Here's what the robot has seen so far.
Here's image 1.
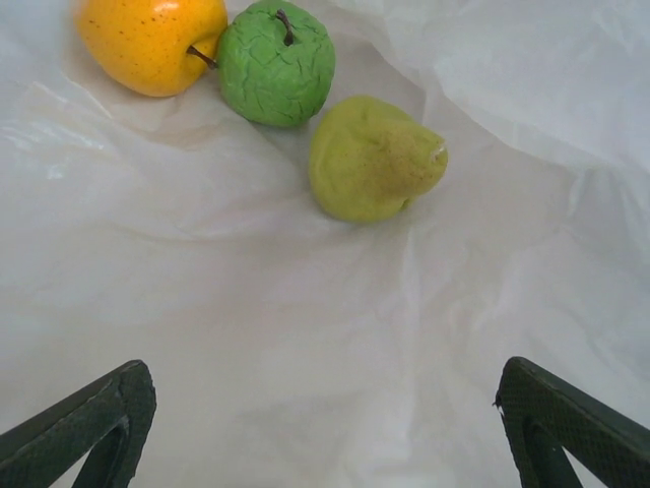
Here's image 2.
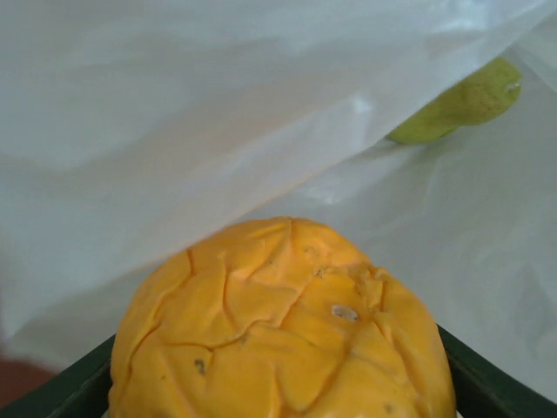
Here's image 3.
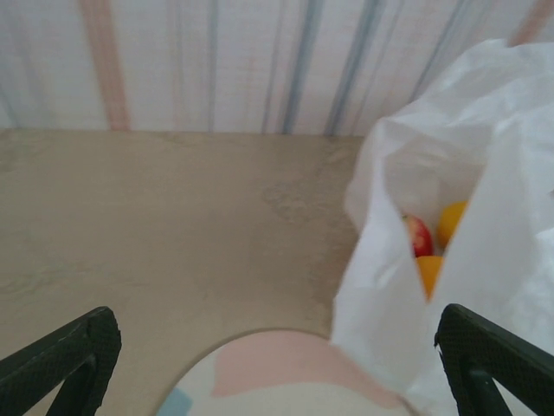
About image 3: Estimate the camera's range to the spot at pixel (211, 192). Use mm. About 468 millimetres from the camera.
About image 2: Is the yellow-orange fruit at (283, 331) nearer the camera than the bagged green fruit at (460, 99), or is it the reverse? The yellow-orange fruit, by the look of it.
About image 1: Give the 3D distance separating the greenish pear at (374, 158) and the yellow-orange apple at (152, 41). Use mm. Roughly 129 millimetres.
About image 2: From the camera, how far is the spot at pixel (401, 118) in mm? 231 millimetres, roughly.
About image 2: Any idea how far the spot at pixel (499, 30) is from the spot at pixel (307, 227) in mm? Estimated: 312 millimetres.
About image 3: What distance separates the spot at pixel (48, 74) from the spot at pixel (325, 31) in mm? I'd say 375 millimetres.
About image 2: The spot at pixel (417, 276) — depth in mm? It's roughly 207 millimetres from the lens.
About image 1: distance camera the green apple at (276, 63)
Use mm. I'd say 215 millimetres.
